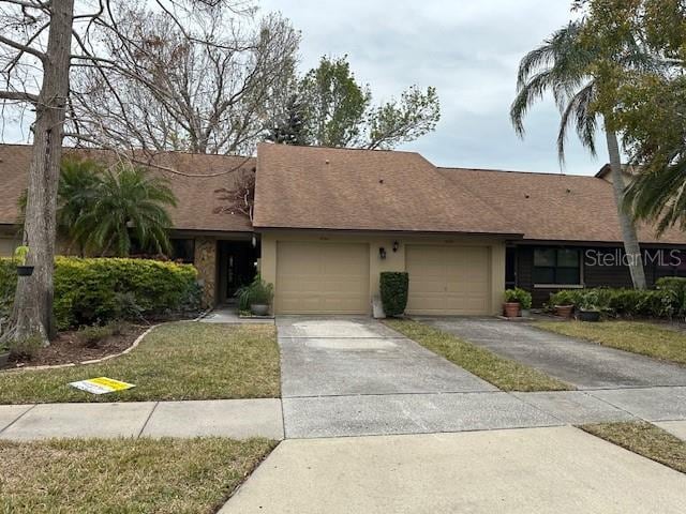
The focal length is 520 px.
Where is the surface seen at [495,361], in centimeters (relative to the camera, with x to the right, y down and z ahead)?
(236, 162, 800)

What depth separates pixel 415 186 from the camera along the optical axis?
661 inches

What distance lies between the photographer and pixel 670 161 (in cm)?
1100

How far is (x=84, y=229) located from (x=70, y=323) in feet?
11.1

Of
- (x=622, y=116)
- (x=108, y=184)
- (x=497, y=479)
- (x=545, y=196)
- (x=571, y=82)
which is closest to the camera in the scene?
(x=497, y=479)

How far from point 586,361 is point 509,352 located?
48.0 inches

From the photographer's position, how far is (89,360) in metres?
7.50

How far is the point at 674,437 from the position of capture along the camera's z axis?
4.64 m

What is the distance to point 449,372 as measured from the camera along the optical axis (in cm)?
725

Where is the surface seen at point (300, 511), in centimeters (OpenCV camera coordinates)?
(-26, 156, 318)

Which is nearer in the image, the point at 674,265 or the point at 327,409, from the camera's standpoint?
the point at 327,409

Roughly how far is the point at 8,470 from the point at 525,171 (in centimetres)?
2009

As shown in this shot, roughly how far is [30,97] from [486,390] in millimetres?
8284

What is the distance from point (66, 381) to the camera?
20.0 feet

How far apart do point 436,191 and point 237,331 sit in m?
8.81

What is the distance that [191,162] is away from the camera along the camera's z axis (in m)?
17.6

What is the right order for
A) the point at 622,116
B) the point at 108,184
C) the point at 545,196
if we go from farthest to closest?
1. the point at 545,196
2. the point at 108,184
3. the point at 622,116

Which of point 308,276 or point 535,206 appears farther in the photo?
point 535,206

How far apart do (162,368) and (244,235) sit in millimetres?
7935

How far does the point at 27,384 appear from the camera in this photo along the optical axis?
5891 millimetres

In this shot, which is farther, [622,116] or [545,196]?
[545,196]

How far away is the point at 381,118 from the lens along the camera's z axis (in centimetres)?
3100

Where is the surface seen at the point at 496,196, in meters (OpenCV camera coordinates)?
(5.44, -2.14, 18.31)
